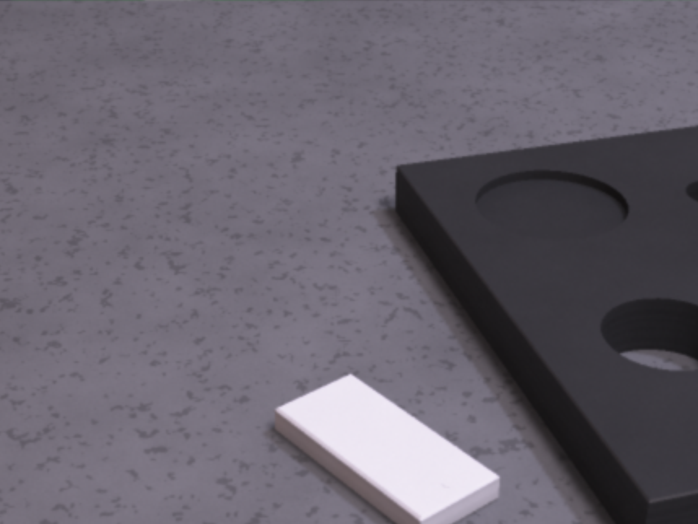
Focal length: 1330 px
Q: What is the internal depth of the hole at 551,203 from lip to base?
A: Around 4 millimetres
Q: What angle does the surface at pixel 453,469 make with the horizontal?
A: Around 0 deg
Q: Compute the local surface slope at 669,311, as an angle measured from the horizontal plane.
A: Around 90 deg
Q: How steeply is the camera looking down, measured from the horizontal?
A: Around 30 deg
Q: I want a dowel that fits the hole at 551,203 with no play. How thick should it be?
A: Around 52 millimetres
